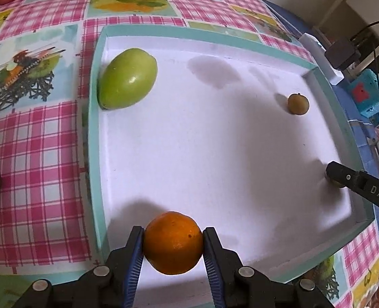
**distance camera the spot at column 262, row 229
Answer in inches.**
6 in

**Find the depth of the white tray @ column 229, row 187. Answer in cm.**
15 cm

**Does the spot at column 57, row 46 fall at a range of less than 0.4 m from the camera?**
yes

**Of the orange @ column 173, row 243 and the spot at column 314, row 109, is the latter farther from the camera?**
yes

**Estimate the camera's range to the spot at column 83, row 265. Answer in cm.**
10 cm

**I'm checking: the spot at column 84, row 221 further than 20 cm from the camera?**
no

